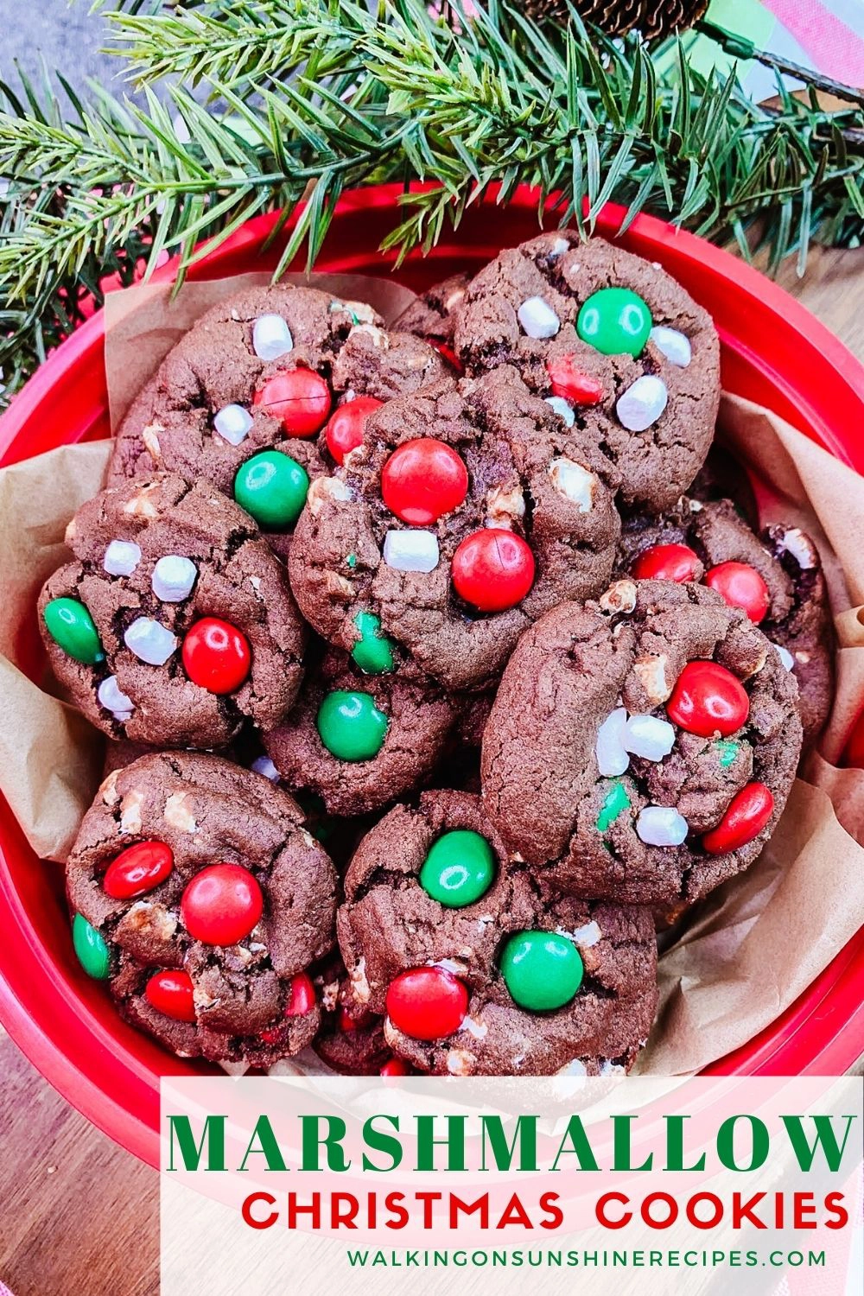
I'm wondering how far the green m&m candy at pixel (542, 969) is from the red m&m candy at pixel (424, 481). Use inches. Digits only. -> 3.1
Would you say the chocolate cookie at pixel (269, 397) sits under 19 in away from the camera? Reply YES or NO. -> YES
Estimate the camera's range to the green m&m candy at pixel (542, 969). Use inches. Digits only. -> 9.4
